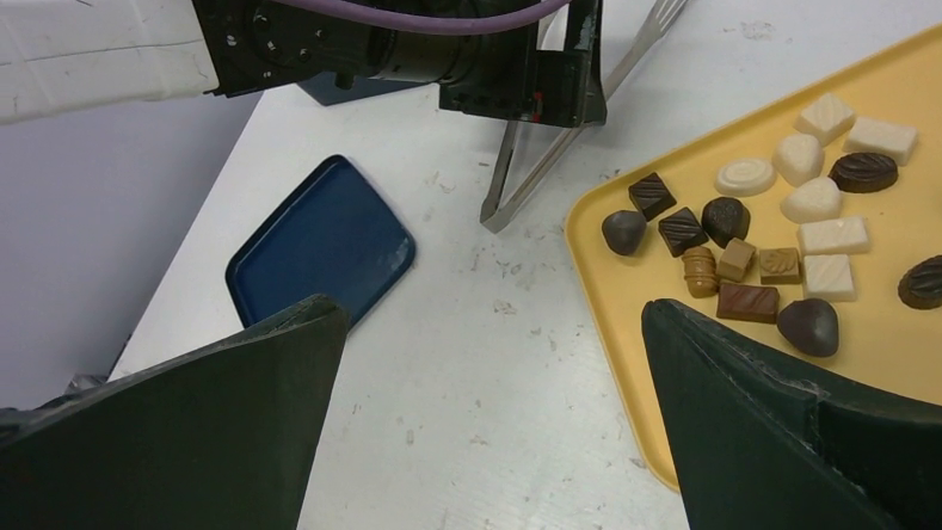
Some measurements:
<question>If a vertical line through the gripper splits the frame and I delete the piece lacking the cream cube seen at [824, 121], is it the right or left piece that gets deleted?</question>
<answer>left</answer>
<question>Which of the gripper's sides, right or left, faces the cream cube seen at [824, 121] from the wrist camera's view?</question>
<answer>right</answer>
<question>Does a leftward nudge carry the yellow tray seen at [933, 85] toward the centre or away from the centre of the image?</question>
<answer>toward the centre</answer>
